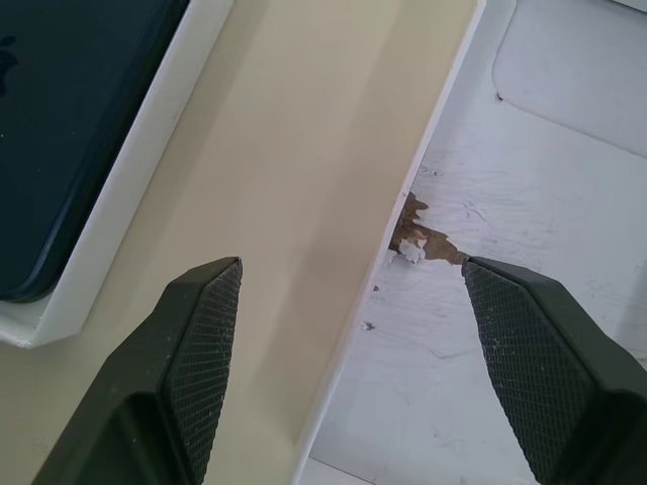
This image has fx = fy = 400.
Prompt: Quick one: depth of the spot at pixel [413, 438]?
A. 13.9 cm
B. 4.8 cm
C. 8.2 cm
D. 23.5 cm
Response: A

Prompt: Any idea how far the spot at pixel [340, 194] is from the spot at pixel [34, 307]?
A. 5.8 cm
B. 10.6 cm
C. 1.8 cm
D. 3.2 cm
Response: B

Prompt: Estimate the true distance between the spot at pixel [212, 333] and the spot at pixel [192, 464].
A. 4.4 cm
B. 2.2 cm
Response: B

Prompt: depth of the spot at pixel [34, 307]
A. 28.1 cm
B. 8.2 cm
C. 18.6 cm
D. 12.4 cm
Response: D

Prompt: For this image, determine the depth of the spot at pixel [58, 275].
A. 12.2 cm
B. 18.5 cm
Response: A

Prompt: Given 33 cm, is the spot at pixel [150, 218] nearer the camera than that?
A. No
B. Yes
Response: B

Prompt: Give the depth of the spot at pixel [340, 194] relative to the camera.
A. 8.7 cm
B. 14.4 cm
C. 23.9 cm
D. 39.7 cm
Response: B

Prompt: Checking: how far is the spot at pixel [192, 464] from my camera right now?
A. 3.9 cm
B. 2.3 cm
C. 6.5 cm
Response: C

